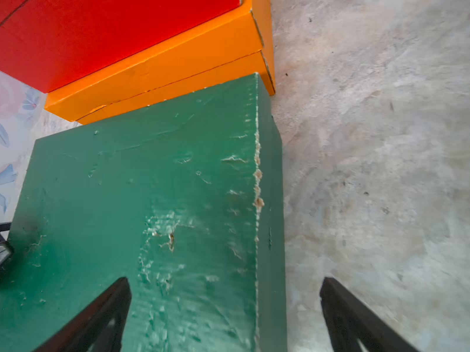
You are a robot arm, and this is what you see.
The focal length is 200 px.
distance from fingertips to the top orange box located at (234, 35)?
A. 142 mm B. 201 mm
B.

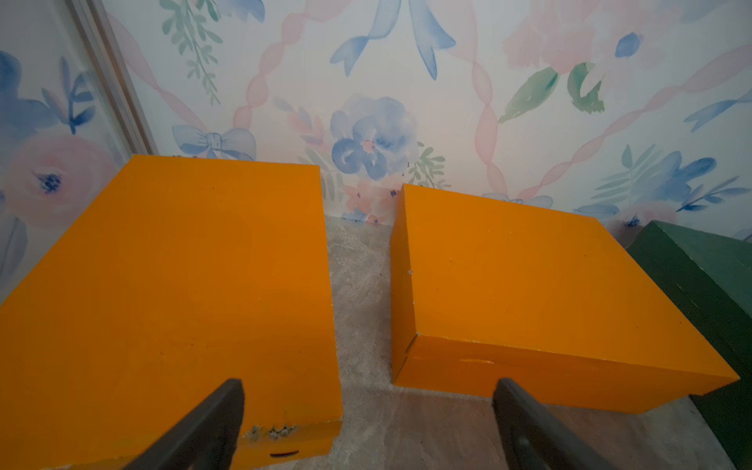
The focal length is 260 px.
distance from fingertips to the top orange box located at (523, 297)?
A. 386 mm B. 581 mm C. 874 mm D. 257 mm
D.

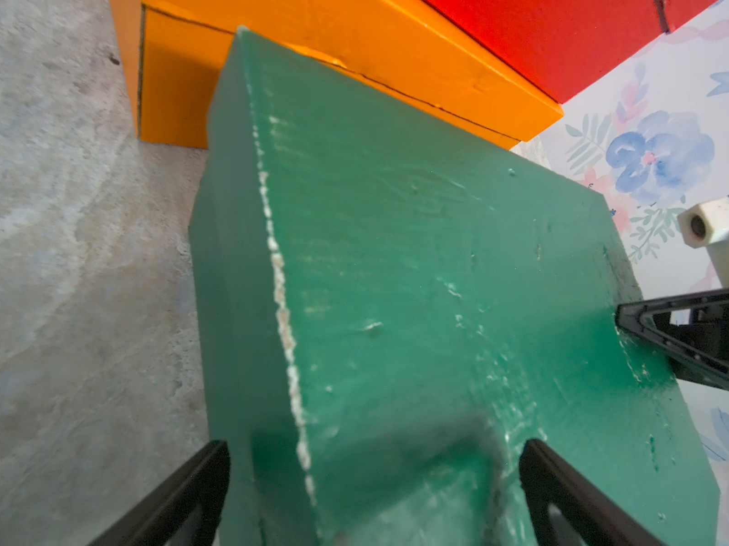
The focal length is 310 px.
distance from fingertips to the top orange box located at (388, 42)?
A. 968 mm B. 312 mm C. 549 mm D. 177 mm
D.

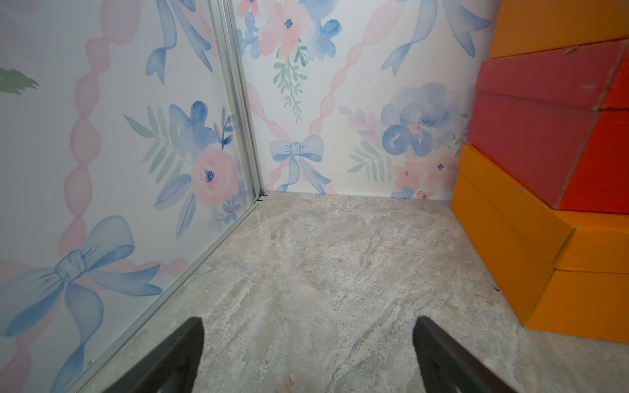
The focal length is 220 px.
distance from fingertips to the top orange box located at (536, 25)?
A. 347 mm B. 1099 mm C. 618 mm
A.

